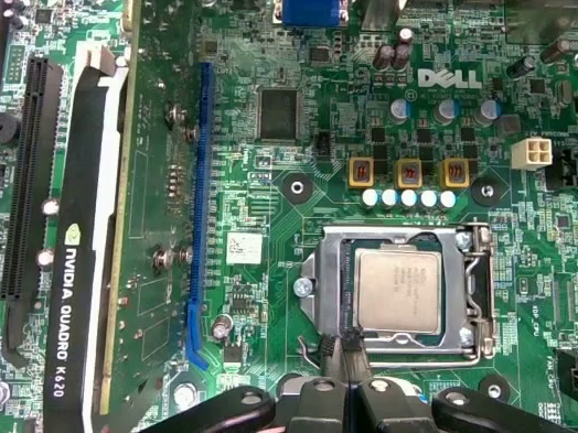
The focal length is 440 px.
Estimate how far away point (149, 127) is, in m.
0.110
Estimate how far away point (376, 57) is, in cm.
17.3
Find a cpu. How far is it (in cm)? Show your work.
Pixel: (398, 289)
Edges: (356, 289), (440, 292)
Size in the image = sqrt((440 - 356)**2 + (292 - 289)**2) = 84 px
Real size ~ 3.1 cm
Distance from the camera = focal length * real size / size in the image = 440 * 3.1 / 84 = 16.2 cm
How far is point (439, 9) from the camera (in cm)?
18.4
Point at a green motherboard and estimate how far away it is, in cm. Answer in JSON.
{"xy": [324, 169], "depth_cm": 17.2}
